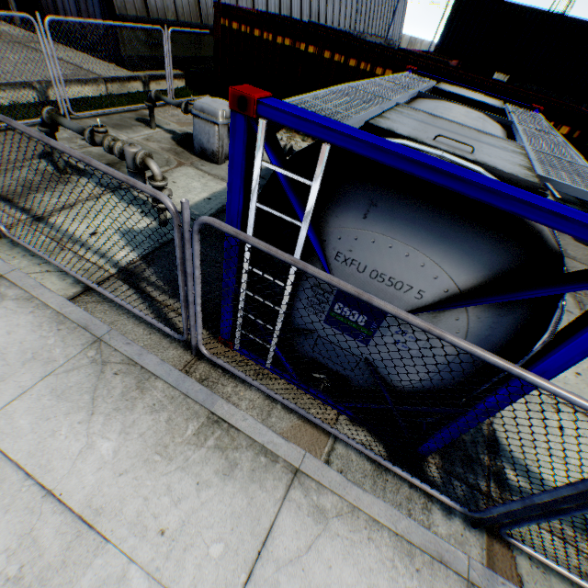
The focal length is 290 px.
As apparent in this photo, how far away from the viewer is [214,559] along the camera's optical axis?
8.43 feet

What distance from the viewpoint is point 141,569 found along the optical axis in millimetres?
2436

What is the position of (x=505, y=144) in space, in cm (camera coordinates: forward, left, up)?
(282, -203, 143)

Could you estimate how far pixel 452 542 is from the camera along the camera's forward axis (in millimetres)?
3010

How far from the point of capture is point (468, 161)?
2156mm

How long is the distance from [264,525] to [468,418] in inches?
86.2

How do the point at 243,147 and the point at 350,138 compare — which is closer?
the point at 350,138

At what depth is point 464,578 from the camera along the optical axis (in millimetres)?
2824

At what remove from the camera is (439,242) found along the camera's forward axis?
212 centimetres

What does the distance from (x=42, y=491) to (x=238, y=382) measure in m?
2.02

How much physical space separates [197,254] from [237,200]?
2.02ft

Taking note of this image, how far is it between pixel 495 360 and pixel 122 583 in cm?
331

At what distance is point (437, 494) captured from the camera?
123 inches

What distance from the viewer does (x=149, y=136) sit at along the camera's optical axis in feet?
27.9

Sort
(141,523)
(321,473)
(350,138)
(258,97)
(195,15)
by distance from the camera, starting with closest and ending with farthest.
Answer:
(350,138) < (258,97) < (141,523) < (321,473) < (195,15)

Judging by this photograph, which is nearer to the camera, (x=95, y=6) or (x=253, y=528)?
(x=253, y=528)

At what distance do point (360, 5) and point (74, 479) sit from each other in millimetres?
38482

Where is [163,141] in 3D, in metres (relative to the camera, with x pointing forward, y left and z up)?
(8.48, 3.75, 4.41)

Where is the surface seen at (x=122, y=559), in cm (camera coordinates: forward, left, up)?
(245, 143, -222)

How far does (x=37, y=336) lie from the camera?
144 inches

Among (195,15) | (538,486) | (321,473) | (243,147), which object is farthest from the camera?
(195,15)

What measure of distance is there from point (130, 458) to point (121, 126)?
9298 mm

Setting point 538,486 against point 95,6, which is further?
point 95,6
